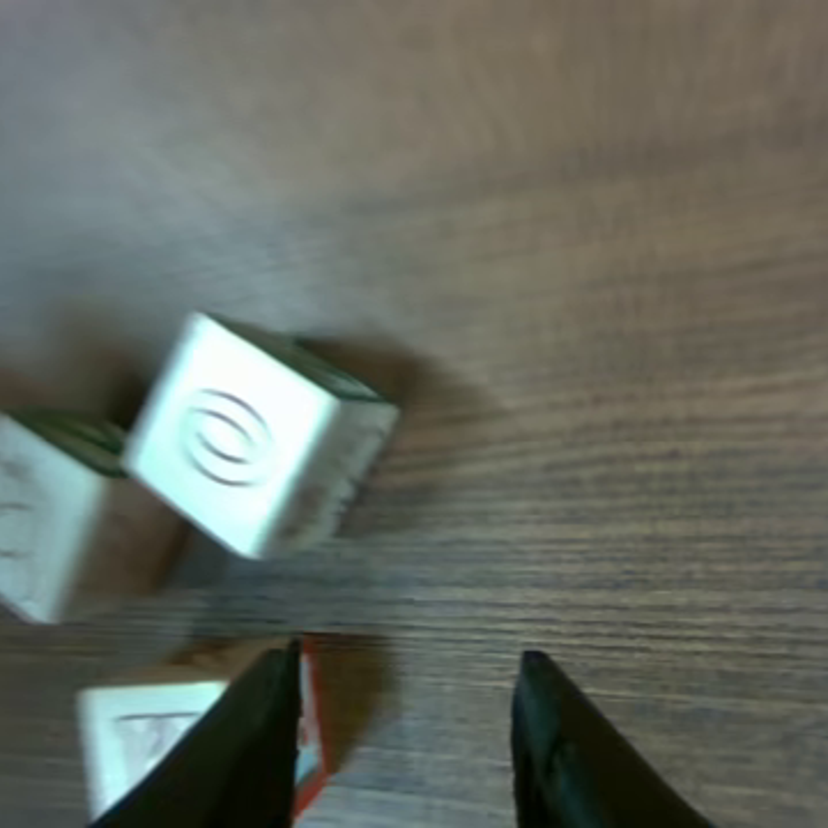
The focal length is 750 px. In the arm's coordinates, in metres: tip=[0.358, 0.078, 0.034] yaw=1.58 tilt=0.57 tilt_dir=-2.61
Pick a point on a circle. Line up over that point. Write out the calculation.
Circle: pixel (226, 433)
Going straight down, the gripper lands at: (480, 615)
Gap right in the picture ≈ -0.035 m
Gap up in the picture ≈ 0.032 m
Picture right, in the arm's axes = (cos(yaw), sin(yaw)) = (cos(1.58), sin(1.58)) = (-0.009, 1.000)
Picture up, in the arm's axes = (-sin(yaw), cos(yaw)) = (-1.000, -0.009)
Move = gap right × picture right + gap up × picture up = -0.035 × (-0.009, 1.000) + 0.032 × (-1.000, -0.009) = (-0.032, -0.035) m
Target = tip + move = (0.358, 0.078) + (-0.032, -0.035) = (0.326, 0.043) m
Distance to move = √((-0.032)² + (-0.035)²) = 0.047 m
Lined up to begin with (within 0.02 m)? 0.047 ≥ 0.02, so no
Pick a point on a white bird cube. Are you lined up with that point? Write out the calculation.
White bird cube: pixel (58, 537)
Going straight down, the gripper lands at: (480, 615)
Gap right in the picture ≈ -0.070 m
Gap up in the picture ≈ 0.014 m
Picture right, in the arm's axes = (cos(yaw), sin(yaw)) = (cos(1.58), sin(1.58)) = (-0.009, 1.000)
Picture up, in the arm's axes = (-sin(yaw), cos(yaw)) = (-1.000, -0.009)
Move = gap right × picture right + gap up × picture up = -0.070 × (-0.009, 1.000) + 0.014 × (-1.000, -0.009) = (-0.013, -0.070) m
Target = tip + move = (0.358, 0.078) + (-0.013, -0.070) = (0.345, 0.008) m
Distance to move = √((-0.013)² + (-0.070)²) = 0.071 m
Lined up (within 0.02 m)? 0.071 ≥ 0.02, so no
